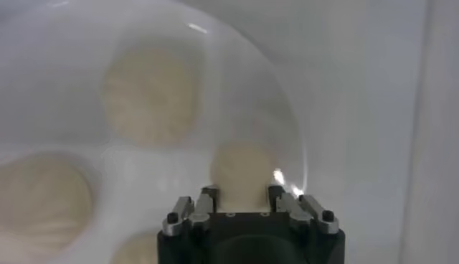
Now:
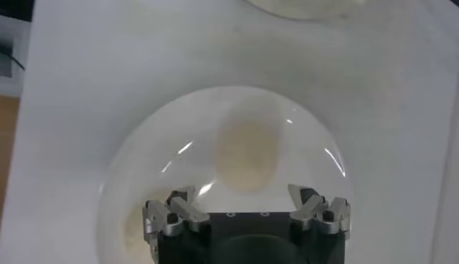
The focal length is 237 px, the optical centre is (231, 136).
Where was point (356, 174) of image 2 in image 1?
[309, 114]
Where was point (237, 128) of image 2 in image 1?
[135, 57]
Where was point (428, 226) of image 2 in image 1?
[396, 171]
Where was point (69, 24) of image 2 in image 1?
out of view
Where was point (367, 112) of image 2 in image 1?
[317, 35]
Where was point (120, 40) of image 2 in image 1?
out of view
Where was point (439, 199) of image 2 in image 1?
[408, 139]
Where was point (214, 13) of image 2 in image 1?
out of view
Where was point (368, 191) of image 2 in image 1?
[325, 135]
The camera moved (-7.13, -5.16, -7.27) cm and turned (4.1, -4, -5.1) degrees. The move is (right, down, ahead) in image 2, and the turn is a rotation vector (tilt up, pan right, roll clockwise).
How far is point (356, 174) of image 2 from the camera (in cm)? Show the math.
Match in image 1: (309, 114)
Lens distortion: small
Corrected for the turn = (309, 114) rotated by (-4.1, 4, 5.1) degrees = (328, 139)
Disparity in y = 139 - 174 = -35 px
Pixels from centre = 139 - 136 = 3 px
Depth = (focal length · move down - pixels from centre · move ahead) / disparity = (237 · (-5.16) - 3 · (-7.27)) / (-35) = (-1222.92 - (-21.81)) / (-35) = -1201.11 / (-35) = 34.3 cm
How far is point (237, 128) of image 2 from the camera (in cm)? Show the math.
Match in image 1: (135, 57)
Lens distortion: small
Corrected for the turn = (135, 57) rotated by (-4.1, 4, 5.1) degrees = (162, 70)
Disparity in x = 162 - 237 = -75 px
Pixels from centre = 162 - 231 = -69 px
Depth = (focal length · move right - pixels from centre · move ahead) / disparity = (237 · (-7.13) - (-69) · (-7.27)) / (-75) = (-1689.81 - 501.63) / (-75) = -2191.44 / (-75) = 29.2 cm
